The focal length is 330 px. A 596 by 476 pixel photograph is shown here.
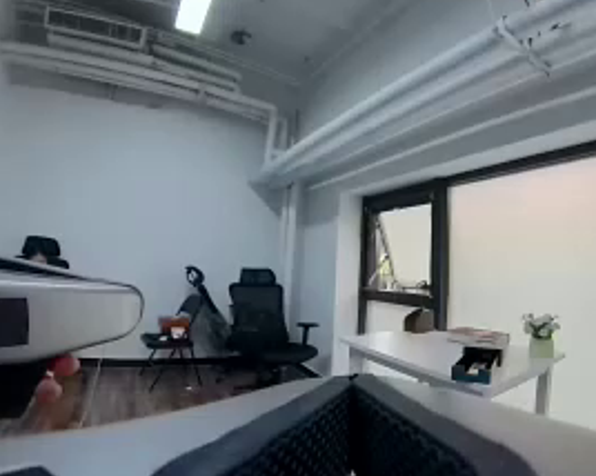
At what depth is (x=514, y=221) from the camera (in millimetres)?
1737

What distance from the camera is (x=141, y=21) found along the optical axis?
9.212 feet

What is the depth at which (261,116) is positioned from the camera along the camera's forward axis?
341.5cm

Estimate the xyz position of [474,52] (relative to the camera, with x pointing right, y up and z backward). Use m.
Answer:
(0.688, 0.743, -1.096)

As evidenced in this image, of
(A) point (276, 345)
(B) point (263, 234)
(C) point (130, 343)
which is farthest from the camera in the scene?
(B) point (263, 234)

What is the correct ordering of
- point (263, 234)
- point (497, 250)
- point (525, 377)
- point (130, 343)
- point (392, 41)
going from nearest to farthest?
point (525, 377) < point (497, 250) < point (392, 41) < point (130, 343) < point (263, 234)

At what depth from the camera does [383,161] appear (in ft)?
7.880

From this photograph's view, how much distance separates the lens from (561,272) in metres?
1.451

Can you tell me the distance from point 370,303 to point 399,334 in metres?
1.179

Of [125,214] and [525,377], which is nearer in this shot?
[525,377]

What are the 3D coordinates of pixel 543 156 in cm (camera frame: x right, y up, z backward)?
(135.7, 44.3, -152.1)

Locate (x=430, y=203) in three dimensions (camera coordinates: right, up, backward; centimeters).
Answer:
(97.5, 25.1, -233.7)

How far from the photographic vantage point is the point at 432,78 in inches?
52.57

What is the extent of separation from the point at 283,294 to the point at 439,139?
1.985 m

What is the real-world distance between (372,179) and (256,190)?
155.6 centimetres

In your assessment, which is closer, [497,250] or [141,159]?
[497,250]

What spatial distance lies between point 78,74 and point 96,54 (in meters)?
0.258

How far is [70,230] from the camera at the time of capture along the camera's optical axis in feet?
9.646

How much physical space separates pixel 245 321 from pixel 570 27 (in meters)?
2.840

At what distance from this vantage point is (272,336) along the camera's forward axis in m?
2.854

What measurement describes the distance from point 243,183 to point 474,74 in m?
2.742

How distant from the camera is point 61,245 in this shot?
2899 millimetres

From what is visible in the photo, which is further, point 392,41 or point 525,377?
point 392,41
